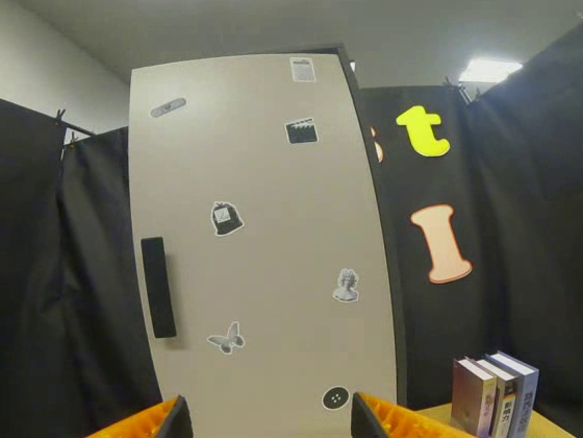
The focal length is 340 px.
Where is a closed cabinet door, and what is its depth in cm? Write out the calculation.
Location: (265, 264)
Edges: (141, 281), (385, 249)
Size in the image = √((385 − 141)² + (281 − 249)²) = 246 px
Actual size ≈ 26.8 cm
Distance = focal length × actual size ÷ size in the image = 340 × 26.8 ÷ 246 = 37.0 cm
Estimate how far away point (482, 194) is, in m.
1.013
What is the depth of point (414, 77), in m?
2.535
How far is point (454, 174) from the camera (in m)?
1.053
